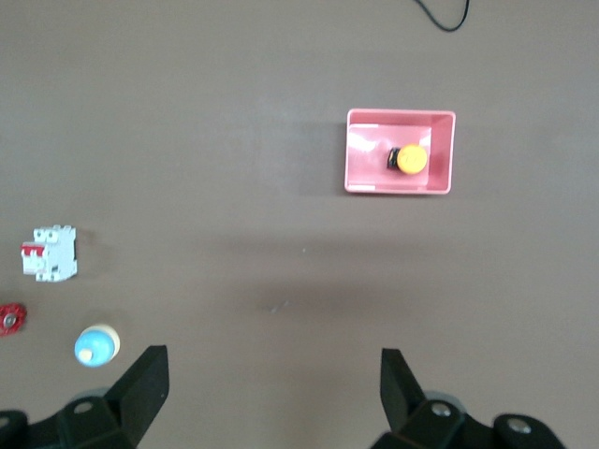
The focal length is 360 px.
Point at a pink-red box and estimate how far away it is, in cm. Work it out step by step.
Location: (360, 153)
Edges: (345, 150), (452, 153)
Size in the image = sqrt((452 - 345)^2 + (153 - 150)^2) = 107 px
True size: about 15.3 cm
Depth = focal length * true size / size in the image = 360 * 15.3 / 107 = 51.5 cm
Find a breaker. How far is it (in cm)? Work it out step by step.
Location: (49, 254)
Edges: (48, 228), (49, 282)
Size in the image = sqrt((49 - 48)^2 + (282 - 228)^2) = 54 px
True size: about 8.0 cm
Depth = focal length * true size / size in the image = 360 * 8.0 / 54 = 53.3 cm
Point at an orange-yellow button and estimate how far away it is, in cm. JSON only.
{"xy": [411, 159], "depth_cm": 47.9}
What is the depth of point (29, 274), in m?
0.587
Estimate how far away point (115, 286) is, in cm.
58.9
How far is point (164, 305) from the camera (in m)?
0.592
